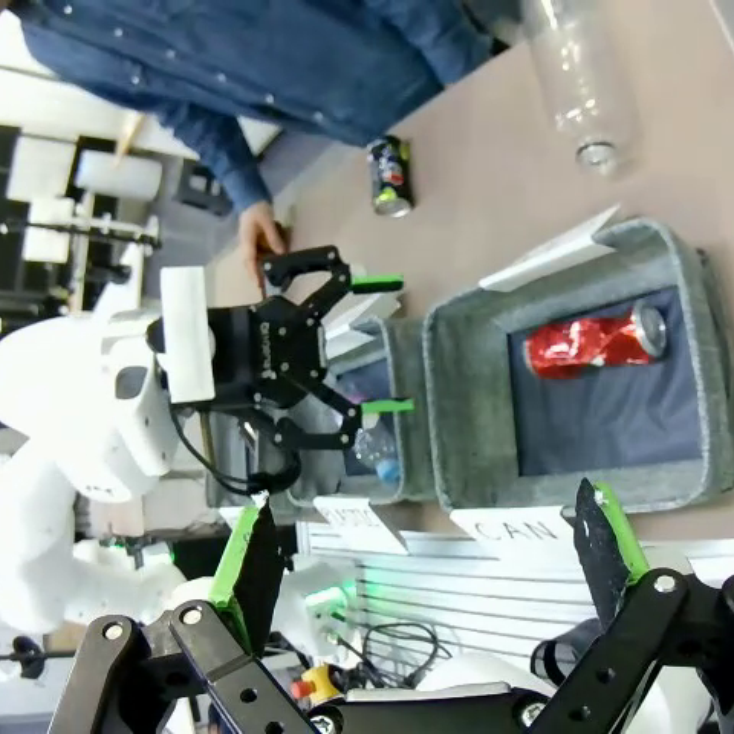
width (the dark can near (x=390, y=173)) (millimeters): 56
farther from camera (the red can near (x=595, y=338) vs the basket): red can
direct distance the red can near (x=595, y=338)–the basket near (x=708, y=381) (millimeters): 132
